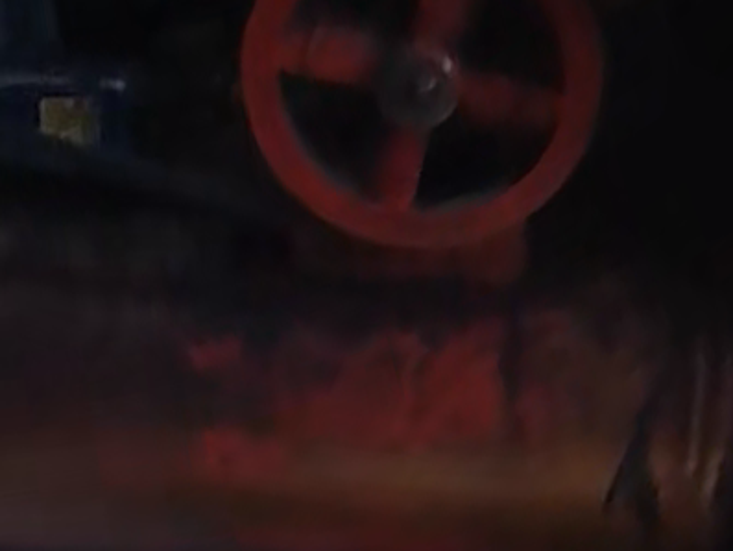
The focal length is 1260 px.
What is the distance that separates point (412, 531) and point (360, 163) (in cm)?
20.8

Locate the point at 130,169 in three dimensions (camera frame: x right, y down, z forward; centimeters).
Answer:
(-11.0, -5.0, 59.6)

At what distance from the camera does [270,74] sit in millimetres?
534

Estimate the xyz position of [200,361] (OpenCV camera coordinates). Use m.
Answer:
(-0.078, 0.040, 0.596)

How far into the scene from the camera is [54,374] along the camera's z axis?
0.614m

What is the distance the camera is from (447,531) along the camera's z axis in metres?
0.655

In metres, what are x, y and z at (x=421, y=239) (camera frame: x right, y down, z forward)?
(0.025, -0.016, 0.564)

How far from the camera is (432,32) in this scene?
496 mm

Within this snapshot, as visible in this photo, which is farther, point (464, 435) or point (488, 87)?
point (464, 435)

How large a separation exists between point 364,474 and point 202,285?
123 millimetres

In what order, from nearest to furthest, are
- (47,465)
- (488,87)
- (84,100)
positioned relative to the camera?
(488,87)
(84,100)
(47,465)

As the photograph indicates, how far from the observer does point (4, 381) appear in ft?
2.032

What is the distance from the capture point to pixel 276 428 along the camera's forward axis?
61.5 centimetres

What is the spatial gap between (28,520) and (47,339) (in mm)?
125

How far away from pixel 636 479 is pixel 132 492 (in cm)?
25.5

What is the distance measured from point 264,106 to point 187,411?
156 millimetres

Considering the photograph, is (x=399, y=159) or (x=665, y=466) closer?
(x=399, y=159)

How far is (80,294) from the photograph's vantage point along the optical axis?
0.596 m

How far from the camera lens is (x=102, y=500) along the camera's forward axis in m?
0.657

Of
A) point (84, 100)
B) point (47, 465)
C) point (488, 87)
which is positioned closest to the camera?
point (488, 87)

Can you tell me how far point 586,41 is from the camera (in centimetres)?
51.6

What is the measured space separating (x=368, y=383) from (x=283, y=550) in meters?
0.136

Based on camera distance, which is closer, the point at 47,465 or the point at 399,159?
the point at 399,159
